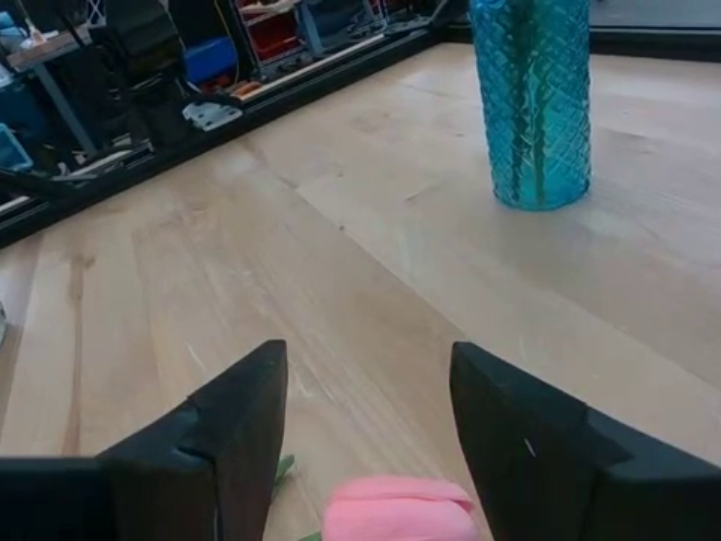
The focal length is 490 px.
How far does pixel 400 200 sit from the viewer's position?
0.339 meters

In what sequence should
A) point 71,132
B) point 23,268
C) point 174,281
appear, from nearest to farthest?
point 174,281
point 23,268
point 71,132

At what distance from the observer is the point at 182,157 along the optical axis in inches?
21.36

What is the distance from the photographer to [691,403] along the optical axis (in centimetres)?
17.4

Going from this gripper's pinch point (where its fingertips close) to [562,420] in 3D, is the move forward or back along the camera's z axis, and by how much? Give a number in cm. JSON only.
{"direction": "back", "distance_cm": 3.9}

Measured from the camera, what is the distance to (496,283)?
24.8cm

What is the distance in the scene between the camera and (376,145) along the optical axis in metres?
0.430

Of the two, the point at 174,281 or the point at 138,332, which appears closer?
the point at 138,332

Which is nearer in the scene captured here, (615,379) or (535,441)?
(535,441)

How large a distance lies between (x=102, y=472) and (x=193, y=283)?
312mm

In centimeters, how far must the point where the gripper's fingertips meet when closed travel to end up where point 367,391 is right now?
11.0

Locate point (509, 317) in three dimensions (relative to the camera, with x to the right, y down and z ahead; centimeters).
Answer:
(6.8, 2.2, 22.8)

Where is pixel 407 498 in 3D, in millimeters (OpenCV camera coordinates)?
(14, 67, 144)

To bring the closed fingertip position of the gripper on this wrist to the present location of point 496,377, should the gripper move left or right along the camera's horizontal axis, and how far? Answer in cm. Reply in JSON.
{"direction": "right", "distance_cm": 2.1}

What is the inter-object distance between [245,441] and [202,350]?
21.4 cm

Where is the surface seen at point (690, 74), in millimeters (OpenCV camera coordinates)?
(239, -143, 369)

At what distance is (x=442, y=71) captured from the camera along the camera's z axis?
0.542 meters

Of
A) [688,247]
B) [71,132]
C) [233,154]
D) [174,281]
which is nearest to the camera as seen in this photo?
[688,247]

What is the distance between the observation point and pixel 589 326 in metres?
0.211

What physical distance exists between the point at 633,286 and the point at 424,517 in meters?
0.147

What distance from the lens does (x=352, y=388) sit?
218mm

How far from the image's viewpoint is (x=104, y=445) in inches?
8.99

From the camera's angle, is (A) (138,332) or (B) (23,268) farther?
(B) (23,268)

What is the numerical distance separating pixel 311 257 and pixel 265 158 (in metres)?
0.209

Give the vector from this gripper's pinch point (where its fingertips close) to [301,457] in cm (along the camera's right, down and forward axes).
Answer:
(-2.7, 5.7, 8.7)

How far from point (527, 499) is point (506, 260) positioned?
0.197 m

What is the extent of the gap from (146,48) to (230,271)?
302 mm
